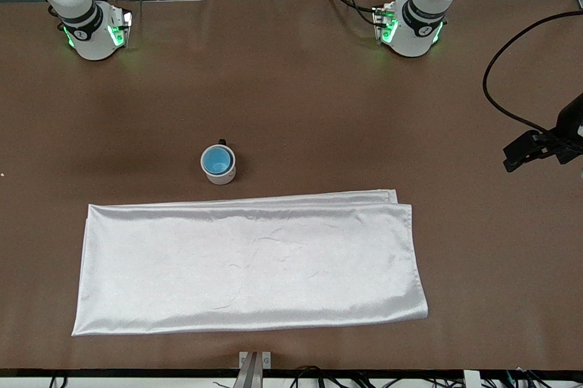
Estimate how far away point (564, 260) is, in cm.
103.0
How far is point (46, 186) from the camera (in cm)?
113.6
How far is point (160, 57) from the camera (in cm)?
128.2
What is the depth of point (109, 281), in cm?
103.1
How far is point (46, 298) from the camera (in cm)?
102.4
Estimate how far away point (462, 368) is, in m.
0.944
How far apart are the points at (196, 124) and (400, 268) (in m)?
0.717
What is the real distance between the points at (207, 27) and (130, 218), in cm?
69.0
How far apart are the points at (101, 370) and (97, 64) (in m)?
0.920
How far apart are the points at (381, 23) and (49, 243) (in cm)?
124.3
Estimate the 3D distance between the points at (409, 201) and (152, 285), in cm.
74.8
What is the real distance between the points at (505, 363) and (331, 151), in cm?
69.0
